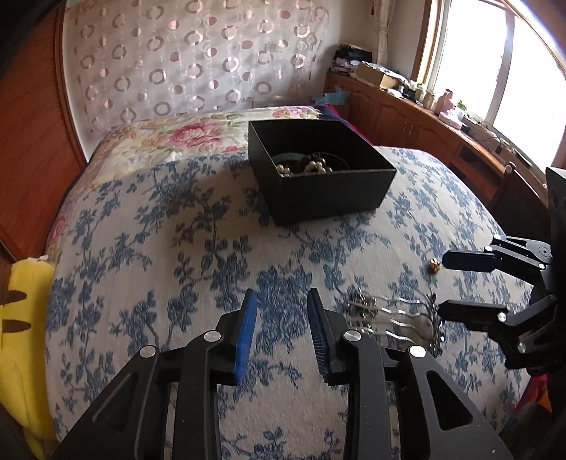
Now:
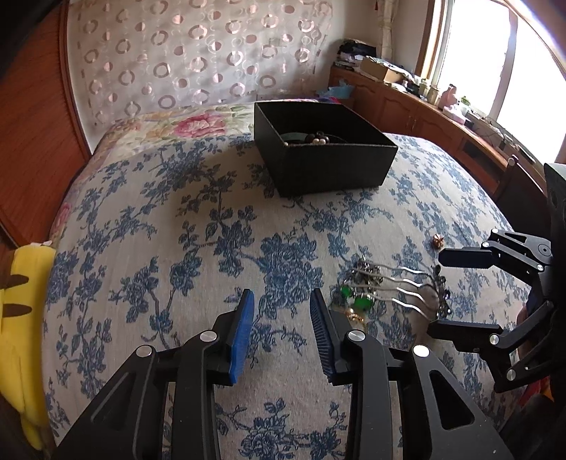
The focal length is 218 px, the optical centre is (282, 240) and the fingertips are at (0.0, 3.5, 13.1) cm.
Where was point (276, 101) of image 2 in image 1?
[270, 119]
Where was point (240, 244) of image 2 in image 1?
[235, 278]
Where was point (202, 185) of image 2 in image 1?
[196, 211]
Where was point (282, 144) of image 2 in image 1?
[277, 174]
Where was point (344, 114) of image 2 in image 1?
[341, 132]
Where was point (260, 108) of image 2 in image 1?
[254, 128]
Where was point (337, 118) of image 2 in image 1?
[333, 136]
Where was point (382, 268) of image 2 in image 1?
[377, 299]
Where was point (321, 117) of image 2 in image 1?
[317, 135]
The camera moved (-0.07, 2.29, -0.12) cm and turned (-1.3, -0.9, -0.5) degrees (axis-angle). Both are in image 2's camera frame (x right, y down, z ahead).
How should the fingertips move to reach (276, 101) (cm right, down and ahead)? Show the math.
Same point in image 1: (270, 119)
Lens distortion: too large to triangulate
Depth: about 23.4 cm
Right of the camera: about -0.8 cm
Down from the camera: about -17.5 cm
Offset = (right, down, depth) - fingertips = (-0.8, -17.5, 23.4) - (0.0, 3.5, 13.1) = (-0.8, -21.0, 10.3) cm
Between the fingers? no
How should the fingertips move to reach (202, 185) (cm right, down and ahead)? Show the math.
Same point in image 1: (196, 211)
Lens distortion: too large to triangulate
Depth: about 21.1 cm
Right of the camera: about -8.3 cm
Down from the camera: about -5.8 cm
Offset = (right, down, depth) - fingertips = (-8.3, -5.8, 21.1) - (0.0, 3.5, 13.1) = (-8.3, -9.3, 8.0) cm
Between the fingers? no
